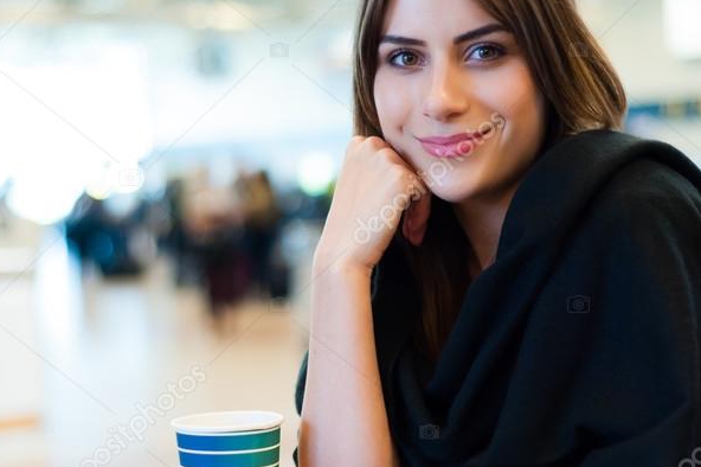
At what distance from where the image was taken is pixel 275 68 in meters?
25.4

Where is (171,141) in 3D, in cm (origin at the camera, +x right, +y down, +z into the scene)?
(-402, -206, 2629)

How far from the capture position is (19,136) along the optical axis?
22.8 m

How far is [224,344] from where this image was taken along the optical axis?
9.66 meters

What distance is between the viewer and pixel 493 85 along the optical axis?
1394mm

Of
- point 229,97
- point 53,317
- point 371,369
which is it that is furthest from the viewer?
point 229,97

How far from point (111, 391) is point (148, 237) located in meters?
14.3

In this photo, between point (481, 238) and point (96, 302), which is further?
point (96, 302)

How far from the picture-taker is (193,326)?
11256 millimetres

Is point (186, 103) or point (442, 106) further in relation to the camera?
point (186, 103)

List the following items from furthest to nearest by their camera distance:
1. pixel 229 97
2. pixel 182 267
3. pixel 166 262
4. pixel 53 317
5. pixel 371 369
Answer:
1. pixel 229 97
2. pixel 166 262
3. pixel 182 267
4. pixel 53 317
5. pixel 371 369

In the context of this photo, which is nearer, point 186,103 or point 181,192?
point 181,192

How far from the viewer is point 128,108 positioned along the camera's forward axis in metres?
24.6

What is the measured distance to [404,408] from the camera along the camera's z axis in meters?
1.41

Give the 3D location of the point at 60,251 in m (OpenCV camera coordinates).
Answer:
(-6.00, 0.38, 24.31)

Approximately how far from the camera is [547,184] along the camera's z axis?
1.28 m

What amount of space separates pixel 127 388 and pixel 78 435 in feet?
4.25

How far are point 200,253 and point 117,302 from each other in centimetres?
309

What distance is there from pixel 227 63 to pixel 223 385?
16057mm

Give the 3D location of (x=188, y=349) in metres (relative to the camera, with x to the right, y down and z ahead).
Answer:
(-1.29, 0.92, 9.34)

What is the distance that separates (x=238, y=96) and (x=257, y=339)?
1640cm

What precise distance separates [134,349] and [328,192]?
7.70 meters

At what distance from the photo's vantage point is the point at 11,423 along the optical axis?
6395mm
